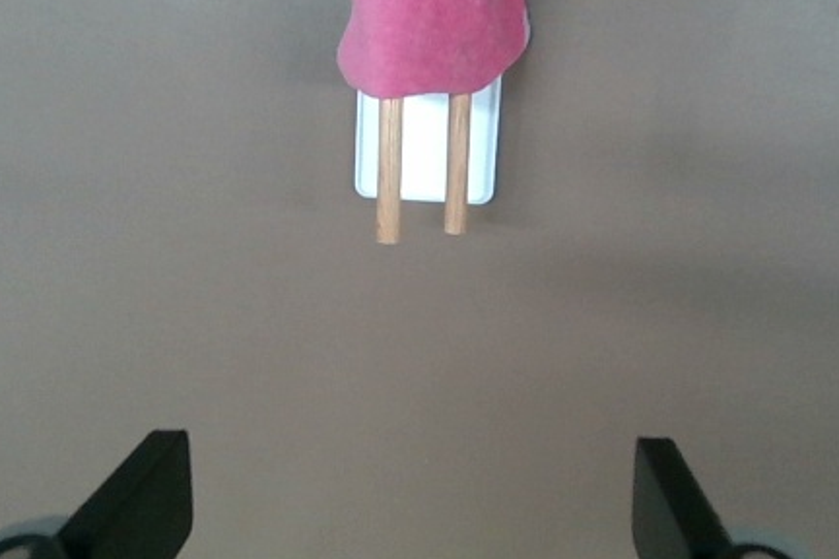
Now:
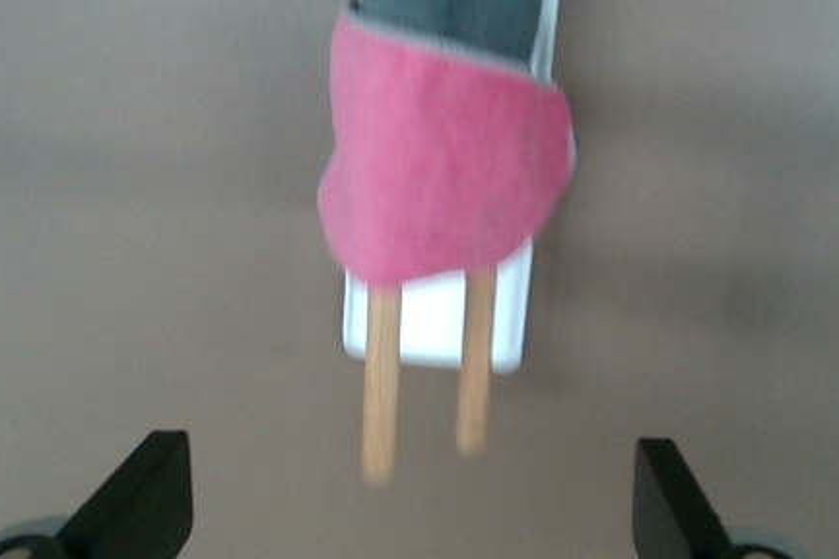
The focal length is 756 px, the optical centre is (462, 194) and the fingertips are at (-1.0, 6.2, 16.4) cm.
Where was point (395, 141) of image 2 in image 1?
out of view
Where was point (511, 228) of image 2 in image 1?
[479, 61]
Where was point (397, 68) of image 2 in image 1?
out of view
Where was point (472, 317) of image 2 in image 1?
[454, 127]
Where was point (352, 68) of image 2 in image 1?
out of view
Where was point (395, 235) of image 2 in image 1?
[397, 58]
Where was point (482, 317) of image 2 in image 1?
[461, 126]
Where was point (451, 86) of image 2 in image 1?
out of view
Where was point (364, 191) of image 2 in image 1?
[375, 25]
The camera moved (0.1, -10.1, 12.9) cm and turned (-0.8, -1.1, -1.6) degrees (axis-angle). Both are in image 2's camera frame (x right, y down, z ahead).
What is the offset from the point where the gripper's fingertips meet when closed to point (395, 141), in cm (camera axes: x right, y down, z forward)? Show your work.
Match in image 1: out of view, so can't triangulate
Depth ≈ 28.8 cm
Right of the camera = (x - centre x) × depth / focal length = (395 - 462) × 28.8 / 756 = -2.6 cm
Down from the camera = (y - centre y) × depth / focal length = (141 - 194) × 28.8 / 756 = -2.0 cm
From the fingertips = (right, down, depth) - fingertips = (-2.6, -2.0, 28.8) - (-1.0, 6.2, 16.4) = (-1.6, -8.2, 12.4) cm
Would closing now pinch that exact spot? no
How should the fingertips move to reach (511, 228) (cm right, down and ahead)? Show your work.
Match in image 1: (479, 61)
Lens distortion: small
Corrected for the turn = (479, 61) rotated by (0.8, 1.1, 1.6) degrees = (497, 51)
Shift in y = 51 - 228 = -177 px
Pixels from centre = 51 - 194 = -143 px
Depth = (focal length × move down - pixels from centre × move ahead) / shift = (756 × (-10.1) - (-143) × 12.9) / (-177) = (-7635.6 - (-1844.7)) / (-177) = -5790.9 / (-177) = 32.7 cm
Right of the camera = (x - centre x) × depth / focal length = (511 - 462) × 32.7 / 756 = 2.1 cm
Down from the camera = (y - centre y) × depth / focal length = (228 - 194) × 32.7 / 756 = 1.5 cm
From the fingertips = (right, down, depth) - fingertips = (2.1, 1.5, 32.7) - (-1.0, 6.2, 16.4) = (3.1, -4.7, 16.3) cm
Would closing now pinch that exact spot? no
